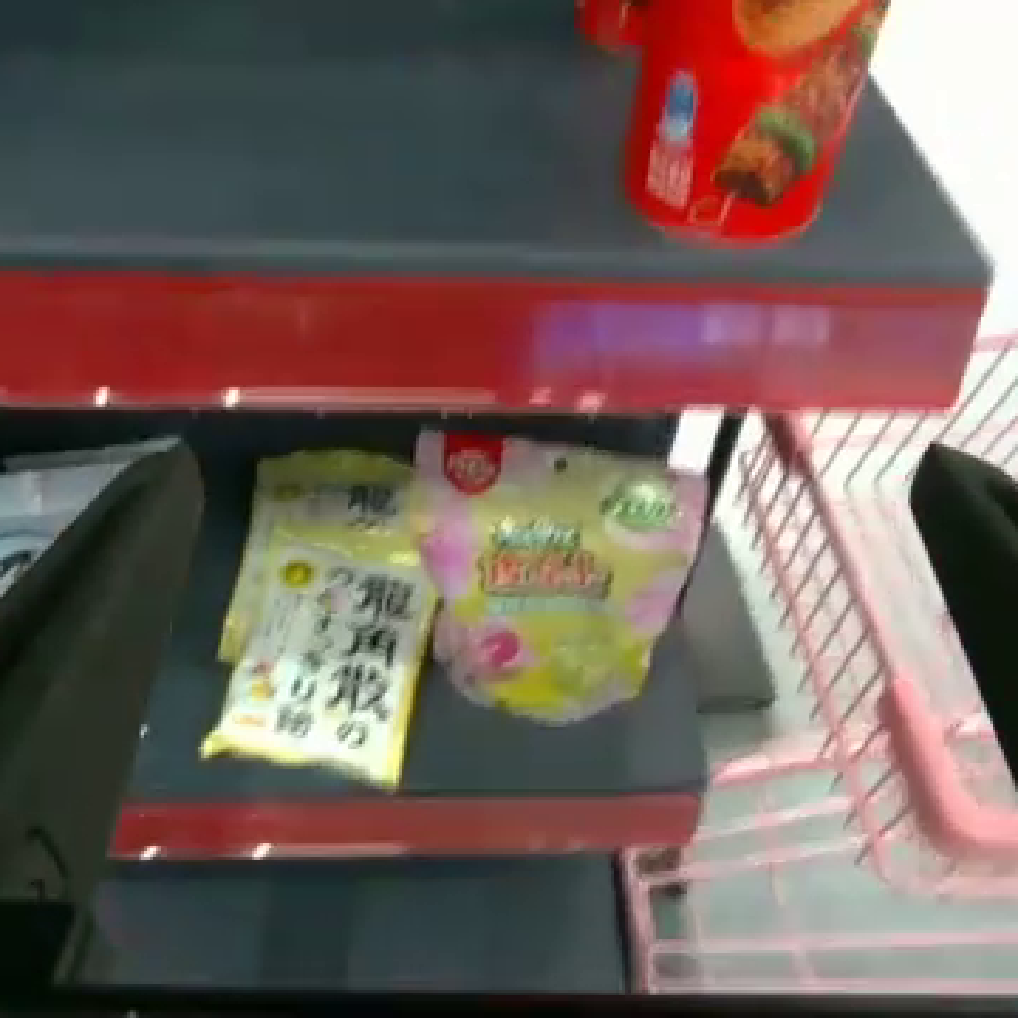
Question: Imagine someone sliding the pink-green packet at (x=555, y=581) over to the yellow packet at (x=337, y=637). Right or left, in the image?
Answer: left

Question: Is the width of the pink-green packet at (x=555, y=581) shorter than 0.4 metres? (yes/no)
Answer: Yes.

